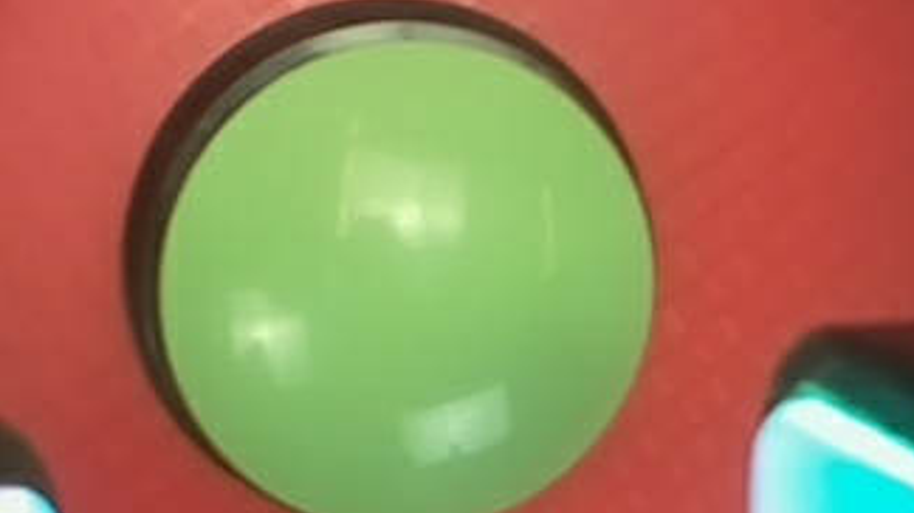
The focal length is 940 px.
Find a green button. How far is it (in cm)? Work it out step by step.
Location: (404, 269)
Edge pixels: (240, 474), (571, 96)
Apparent size = √((571 − 240)² + (474 − 96)²) = 502 px
Real size ≈ 7.0 cm
Depth = focal length × real size / apparent size = 940 × 7.0 / 502 = 13.1 cm
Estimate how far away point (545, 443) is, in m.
0.133
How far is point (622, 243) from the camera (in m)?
0.135
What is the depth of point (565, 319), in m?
0.133
